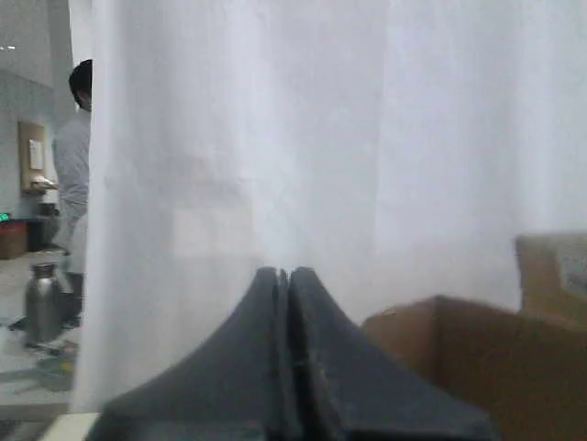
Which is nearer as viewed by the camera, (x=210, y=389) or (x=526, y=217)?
(x=210, y=389)

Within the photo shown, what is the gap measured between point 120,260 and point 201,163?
18.0cm

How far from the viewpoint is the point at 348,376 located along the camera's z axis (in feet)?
0.223

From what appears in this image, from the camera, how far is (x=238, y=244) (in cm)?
66.6

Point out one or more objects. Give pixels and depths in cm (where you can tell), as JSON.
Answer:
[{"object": "white curtain", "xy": [368, 137], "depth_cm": 69.4}, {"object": "cardboard box", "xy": [459, 357]}]

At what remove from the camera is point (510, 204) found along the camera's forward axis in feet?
2.340

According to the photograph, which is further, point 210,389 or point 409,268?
point 409,268

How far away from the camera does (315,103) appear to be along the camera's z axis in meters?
0.687

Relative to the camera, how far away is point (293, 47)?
684mm

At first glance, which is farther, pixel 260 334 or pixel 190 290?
pixel 190 290

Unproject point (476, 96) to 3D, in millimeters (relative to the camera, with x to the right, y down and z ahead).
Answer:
(287, -160, 708)

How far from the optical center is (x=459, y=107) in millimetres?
707

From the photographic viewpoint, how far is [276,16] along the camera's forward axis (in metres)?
0.682

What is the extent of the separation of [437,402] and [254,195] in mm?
617

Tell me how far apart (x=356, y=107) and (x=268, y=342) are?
2.113 feet

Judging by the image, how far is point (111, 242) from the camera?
65.1cm

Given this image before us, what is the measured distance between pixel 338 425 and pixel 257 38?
683mm

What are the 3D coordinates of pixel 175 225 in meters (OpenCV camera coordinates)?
(-0.169, 0.037, 0.658)
